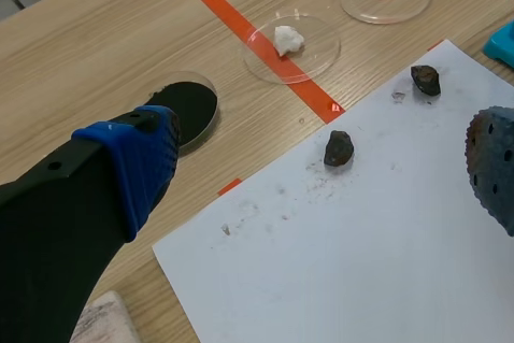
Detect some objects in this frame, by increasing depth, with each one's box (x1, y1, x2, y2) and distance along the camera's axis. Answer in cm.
- dark rock: [324, 131, 354, 167], 30.6 cm
- dark rock: [411, 66, 441, 97], 32.8 cm
- petri dish with black powder: [146, 72, 218, 155], 37.6 cm
- white chunk: [273, 26, 304, 57], 38.6 cm
- clear petri dish: [243, 13, 341, 85], 39.1 cm

